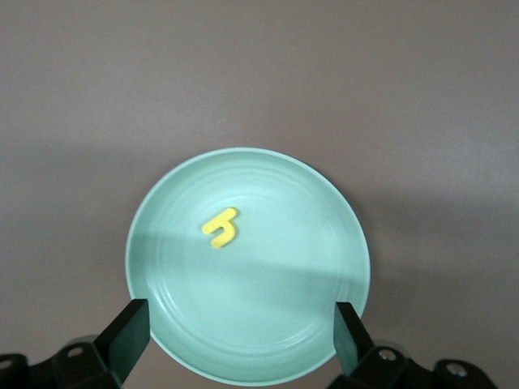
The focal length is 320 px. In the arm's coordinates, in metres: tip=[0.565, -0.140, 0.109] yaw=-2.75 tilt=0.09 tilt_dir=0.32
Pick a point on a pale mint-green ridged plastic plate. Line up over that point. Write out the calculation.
Pale mint-green ridged plastic plate: pixel (242, 309)
Going straight down, the gripper lands at: (262, 258)
Offset right in the picture: about -0.019 m
Offset up in the picture: about -0.047 m
Picture right, in the arm's axes = (cos(yaw), sin(yaw)) = (cos(-2.75), sin(-2.75)) = (-0.924, -0.382)
Picture up, in the arm's axes = (-sin(yaw), cos(yaw)) = (0.382, -0.924)
Move = offset right * picture right + offset up * picture up = -0.019 * (-0.924, -0.382) + (-0.047) * (0.382, -0.924) = (0.000, 0.051) m
New position = tip + move = (0.565, -0.140) + (0.000, 0.051) = (0.565, -0.089) m
Distance to move = sqrt(0.000^2 + 0.051^2) = 0.051 m
Lined up before moving (within 0.02 m)? 0.051 >= 0.02, so no
